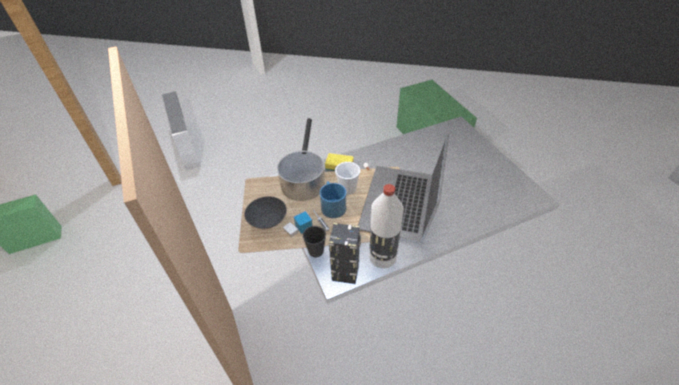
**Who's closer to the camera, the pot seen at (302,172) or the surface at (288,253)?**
The pot seen at (302,172)

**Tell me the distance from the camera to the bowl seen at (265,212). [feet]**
4.7 ft

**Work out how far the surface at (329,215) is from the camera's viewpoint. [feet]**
4.6 ft

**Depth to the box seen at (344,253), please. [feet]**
3.7 ft

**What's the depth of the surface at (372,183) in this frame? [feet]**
4.9 ft

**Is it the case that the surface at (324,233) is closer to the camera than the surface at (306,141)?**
Yes

